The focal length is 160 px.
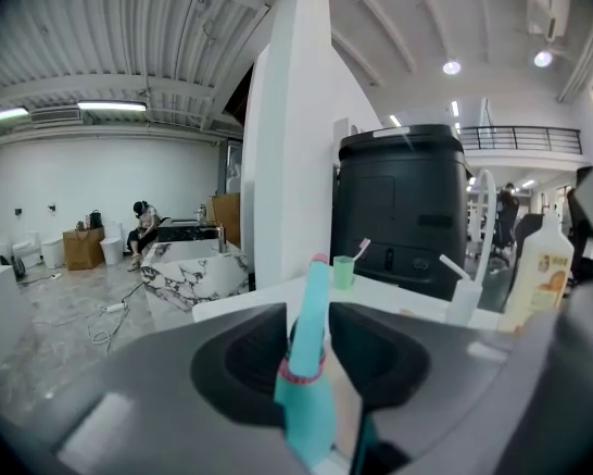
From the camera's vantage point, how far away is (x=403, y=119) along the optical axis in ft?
16.076

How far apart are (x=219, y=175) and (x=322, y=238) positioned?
2309 mm

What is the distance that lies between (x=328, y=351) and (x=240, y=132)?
12.771ft

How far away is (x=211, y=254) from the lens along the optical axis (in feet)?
3.226

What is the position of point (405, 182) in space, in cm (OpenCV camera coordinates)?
(39.3, -19.5, 49.8)

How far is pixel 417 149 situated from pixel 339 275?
52.7cm

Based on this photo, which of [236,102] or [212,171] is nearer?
[236,102]

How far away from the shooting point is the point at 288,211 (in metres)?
0.521

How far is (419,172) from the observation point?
0.461 m

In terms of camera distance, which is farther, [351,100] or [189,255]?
[351,100]

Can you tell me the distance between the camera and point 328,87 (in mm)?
531

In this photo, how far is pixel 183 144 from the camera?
2.906 meters

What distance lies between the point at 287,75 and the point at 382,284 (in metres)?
0.789

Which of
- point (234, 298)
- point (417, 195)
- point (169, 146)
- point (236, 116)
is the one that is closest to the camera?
point (234, 298)

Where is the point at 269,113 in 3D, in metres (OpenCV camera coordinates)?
(-0.109, -0.474, 0.526)

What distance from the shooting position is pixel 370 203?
1.963 ft

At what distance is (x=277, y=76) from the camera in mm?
472
